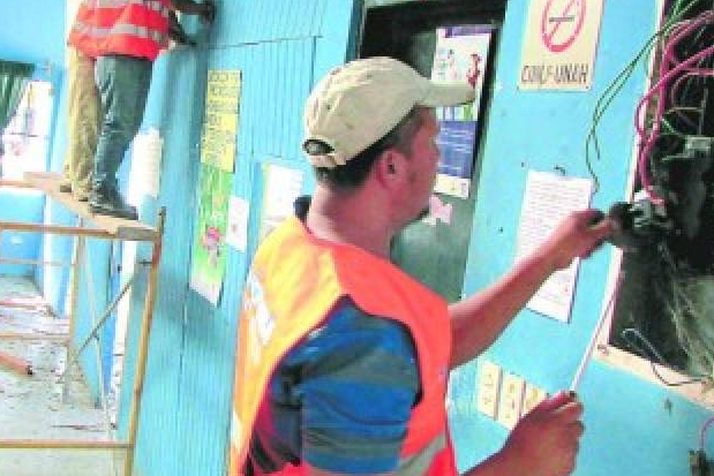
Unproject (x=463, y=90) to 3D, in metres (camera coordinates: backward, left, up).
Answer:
(-1.45, -0.17, 0.25)

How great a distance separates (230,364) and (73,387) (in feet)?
11.2

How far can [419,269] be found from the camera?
8.40 ft

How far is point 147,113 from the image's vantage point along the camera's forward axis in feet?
17.6

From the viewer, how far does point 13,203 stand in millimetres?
10631

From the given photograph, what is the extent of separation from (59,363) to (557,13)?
625 cm

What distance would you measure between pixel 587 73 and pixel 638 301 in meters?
0.45

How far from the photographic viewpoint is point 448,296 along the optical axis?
241 cm

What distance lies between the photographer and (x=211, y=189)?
395cm

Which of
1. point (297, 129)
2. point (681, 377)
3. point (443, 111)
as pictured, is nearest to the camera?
point (681, 377)

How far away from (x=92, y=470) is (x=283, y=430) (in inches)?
161

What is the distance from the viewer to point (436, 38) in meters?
2.47

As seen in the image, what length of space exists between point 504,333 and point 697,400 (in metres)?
0.50

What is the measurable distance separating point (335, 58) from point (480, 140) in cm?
81

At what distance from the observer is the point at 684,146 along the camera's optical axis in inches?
59.9

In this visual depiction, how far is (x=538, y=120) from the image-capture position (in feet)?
6.13

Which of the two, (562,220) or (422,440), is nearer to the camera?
(422,440)

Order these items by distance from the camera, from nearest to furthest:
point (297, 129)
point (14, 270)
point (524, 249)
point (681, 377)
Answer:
point (681, 377) < point (524, 249) < point (297, 129) < point (14, 270)

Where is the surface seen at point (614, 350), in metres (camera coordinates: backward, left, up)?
(-1.64, -0.46, -0.20)

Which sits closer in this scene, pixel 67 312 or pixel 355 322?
pixel 355 322

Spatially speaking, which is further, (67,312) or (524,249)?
(67,312)

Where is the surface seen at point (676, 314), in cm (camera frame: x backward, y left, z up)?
(-158, -55, -13)

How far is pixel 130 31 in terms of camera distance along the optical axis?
3975 mm
